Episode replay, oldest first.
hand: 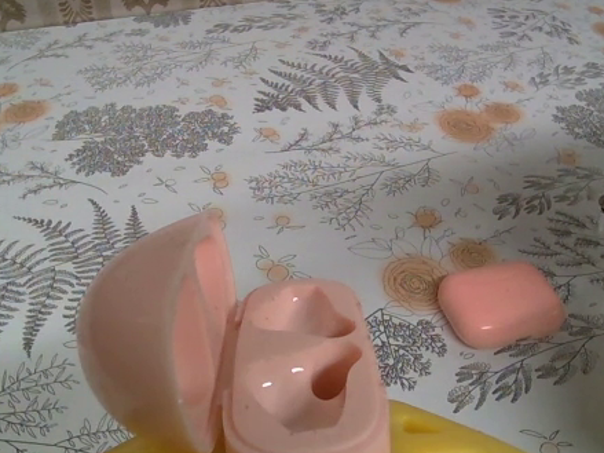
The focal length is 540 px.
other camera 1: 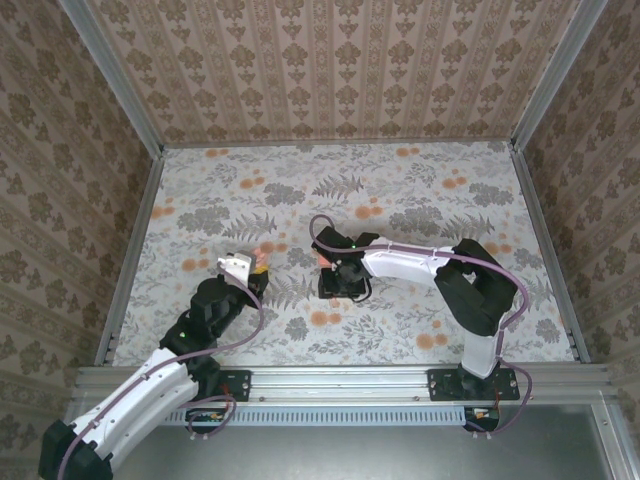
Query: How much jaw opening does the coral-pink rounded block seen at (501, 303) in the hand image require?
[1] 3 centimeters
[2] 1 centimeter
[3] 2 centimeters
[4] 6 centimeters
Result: [4]
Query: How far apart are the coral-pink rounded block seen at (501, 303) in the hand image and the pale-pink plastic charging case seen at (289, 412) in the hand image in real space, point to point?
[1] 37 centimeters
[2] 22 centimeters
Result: [2]
